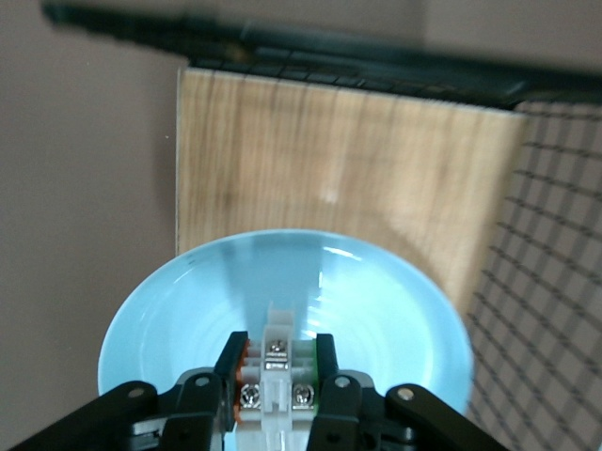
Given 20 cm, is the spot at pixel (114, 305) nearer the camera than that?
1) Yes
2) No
2
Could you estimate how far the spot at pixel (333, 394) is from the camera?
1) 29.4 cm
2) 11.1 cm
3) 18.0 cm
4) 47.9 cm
2
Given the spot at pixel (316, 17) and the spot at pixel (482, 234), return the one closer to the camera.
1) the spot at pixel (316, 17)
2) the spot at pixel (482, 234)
2
